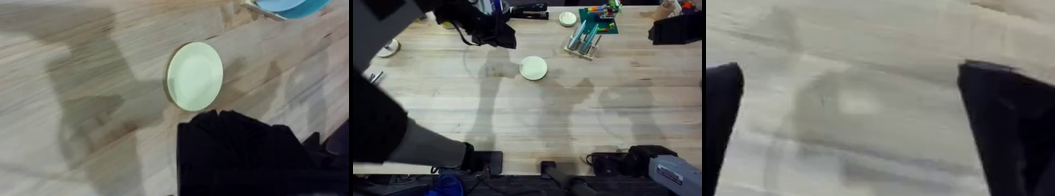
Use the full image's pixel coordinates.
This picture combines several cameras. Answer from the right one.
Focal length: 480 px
Work out how far pixel (1009, 1) is from the camera's viewpoint. Reply in plain English.
Answer: From the lens, pixel (1009, 1) is about 51.9 cm away.
From where this photo was taken, how far away is pixel (746, 12)? Reply in plain English.
Answer: The distance between the lens and pixel (746, 12) is 48.0 cm.
What distance separates pixel (1009, 1) from pixel (940, 1)? Reply in plain English.
Answer: Going straight from pixel (1009, 1) to pixel (940, 1) covers 7.6 cm.
From where this photo was taken, how far away is pixel (940, 1)? Reply in plain English.
Answer: From where the picture was taken, pixel (940, 1) is about 50.8 cm away.
What's the distance from my viewpoint to pixel (911, 63)? Reply in plain English.
Answer: Pixel (911, 63) appears at a camera distance of 50.6 cm.
what depth is pixel (942, 192) at
Reply in plain English.
Answer: The scene depth at pixel (942, 192) is 51.6 cm.
How much distance lies between pixel (940, 21) and pixel (942, 192), point to point? Reply in plain English.
Answer: The segment joining pixel (940, 21) and pixel (942, 192) has a length of 17.9 cm.
How far is pixel (911, 63) located from pixel (940, 48)? Reply in plain English.
Answer: The distance separating pixel (911, 63) and pixel (940, 48) is roughly 3.5 cm.
